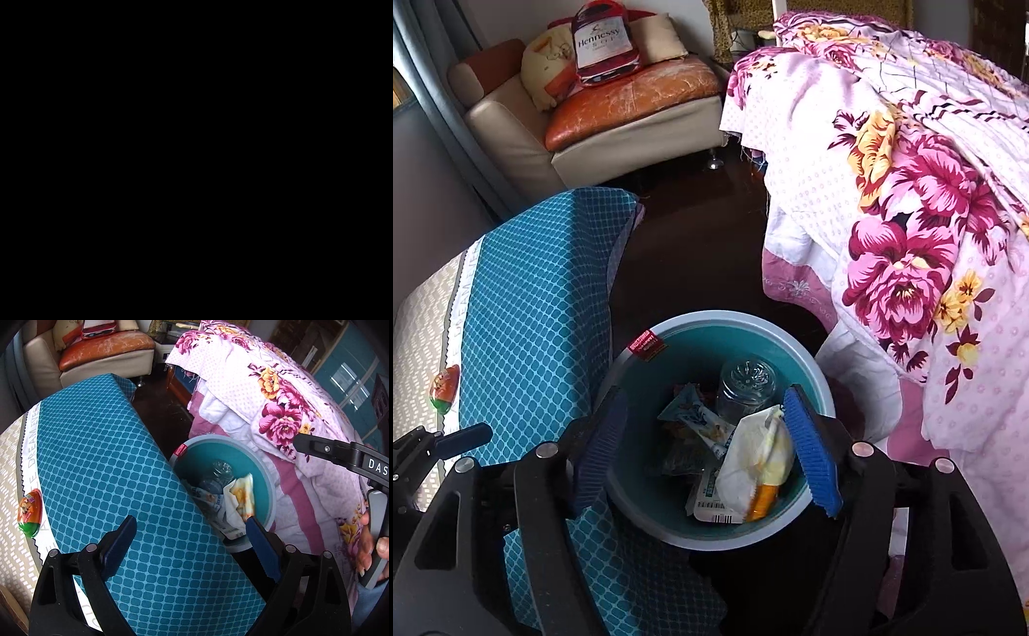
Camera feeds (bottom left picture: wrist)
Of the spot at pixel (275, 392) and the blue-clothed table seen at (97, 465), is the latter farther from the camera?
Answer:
Nope
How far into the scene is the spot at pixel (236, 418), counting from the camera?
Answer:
The spot at pixel (236, 418) appears at a camera distance of 42.9 centimeters.
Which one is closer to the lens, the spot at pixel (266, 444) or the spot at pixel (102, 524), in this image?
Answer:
Between the spot at pixel (266, 444) and the spot at pixel (102, 524), the one that comes first in depth is the spot at pixel (102, 524).
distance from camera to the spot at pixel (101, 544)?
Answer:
The depth of the spot at pixel (101, 544) is 7.2 centimeters.
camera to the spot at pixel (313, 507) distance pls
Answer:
Measured from the camera, the spot at pixel (313, 507) is 29.7 centimeters away.
